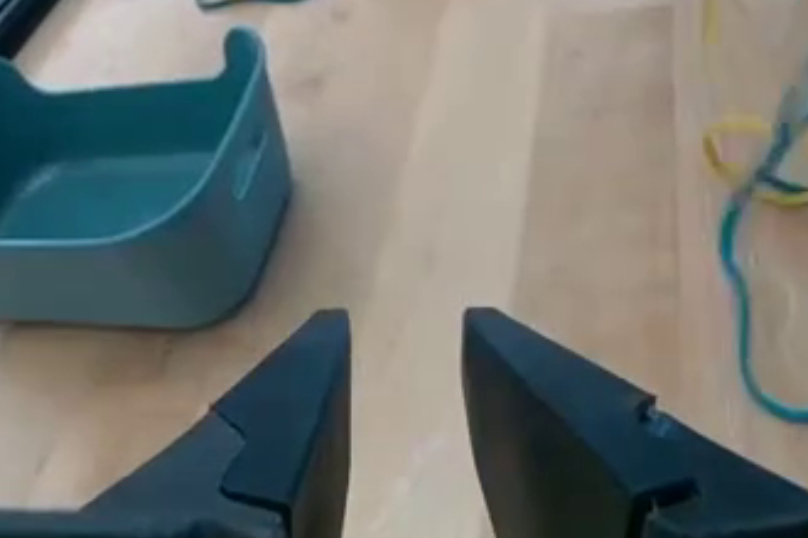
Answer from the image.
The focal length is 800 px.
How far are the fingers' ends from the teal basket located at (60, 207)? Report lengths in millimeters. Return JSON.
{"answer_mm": 264}
